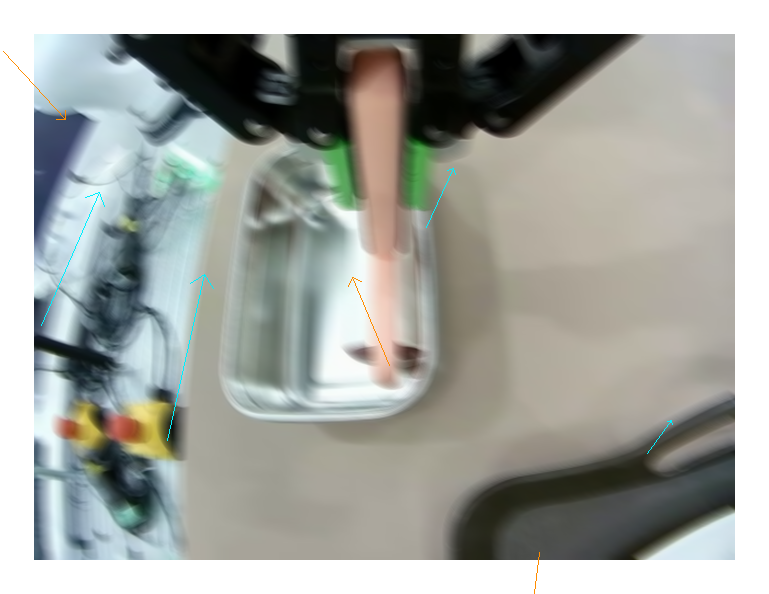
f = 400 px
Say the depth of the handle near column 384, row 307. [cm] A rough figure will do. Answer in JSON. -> {"estimate_cm": 17}
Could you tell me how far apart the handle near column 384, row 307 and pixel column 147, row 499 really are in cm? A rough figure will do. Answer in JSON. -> {"estimate_cm": 56}
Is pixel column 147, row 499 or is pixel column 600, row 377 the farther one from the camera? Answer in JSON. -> {"estimate": "pixel column 147, row 499"}
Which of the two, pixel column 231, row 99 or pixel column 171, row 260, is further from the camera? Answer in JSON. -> {"estimate": "pixel column 171, row 260"}
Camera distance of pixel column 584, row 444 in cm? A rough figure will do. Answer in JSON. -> {"estimate_cm": 18}
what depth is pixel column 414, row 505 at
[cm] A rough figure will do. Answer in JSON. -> {"estimate_cm": 20}
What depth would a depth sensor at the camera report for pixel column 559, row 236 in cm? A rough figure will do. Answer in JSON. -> {"estimate_cm": 22}
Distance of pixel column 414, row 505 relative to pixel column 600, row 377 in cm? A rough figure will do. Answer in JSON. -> {"estimate_cm": 12}
